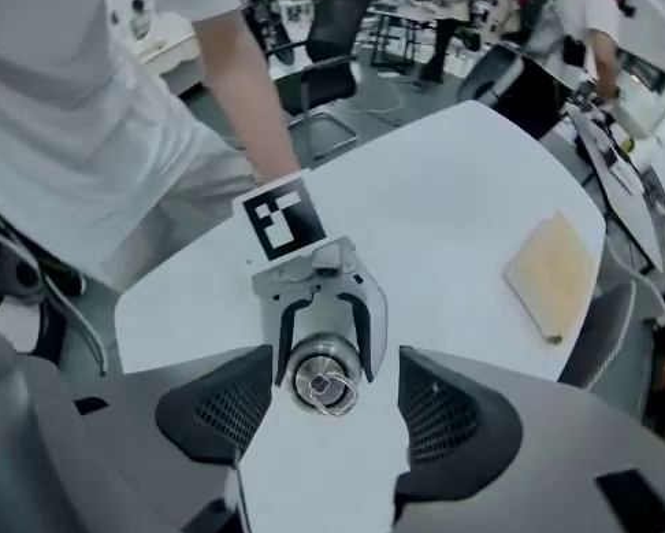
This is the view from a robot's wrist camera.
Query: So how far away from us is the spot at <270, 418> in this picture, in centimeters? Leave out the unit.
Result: 25.0
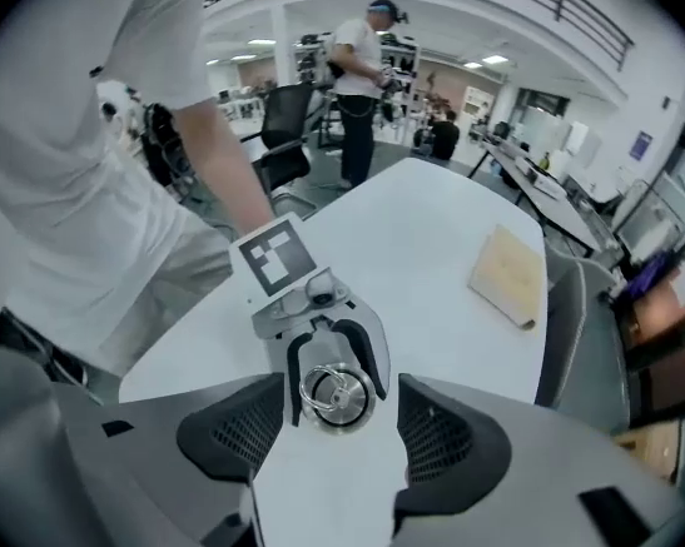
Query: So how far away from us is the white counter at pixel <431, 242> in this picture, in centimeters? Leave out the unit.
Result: 41.3
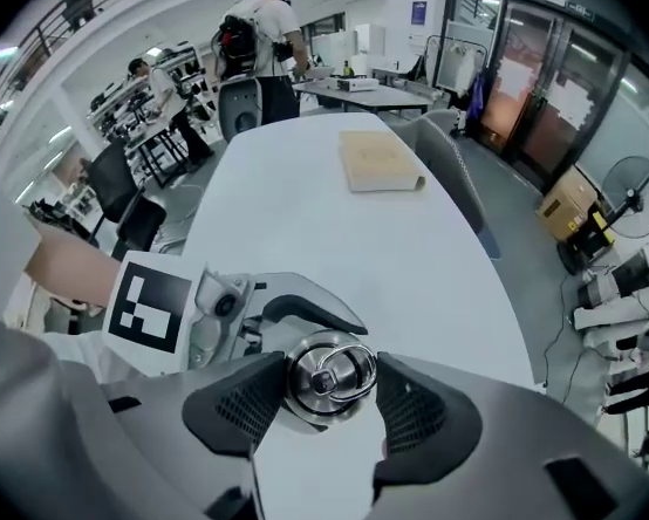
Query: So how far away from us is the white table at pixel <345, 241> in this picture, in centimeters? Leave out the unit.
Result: 30.0
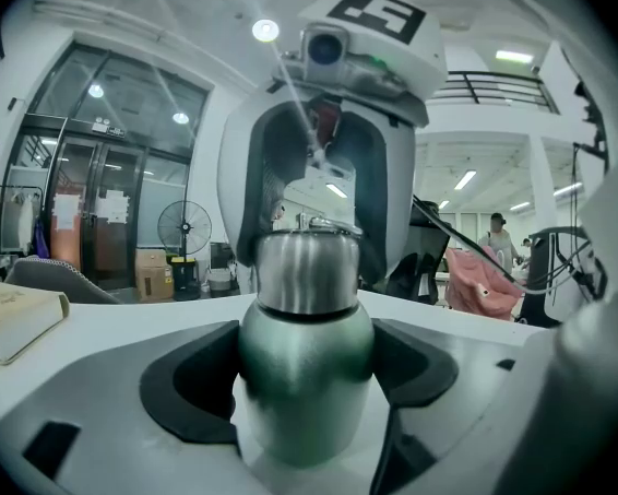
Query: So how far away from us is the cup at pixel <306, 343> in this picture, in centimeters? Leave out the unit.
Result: 6.4
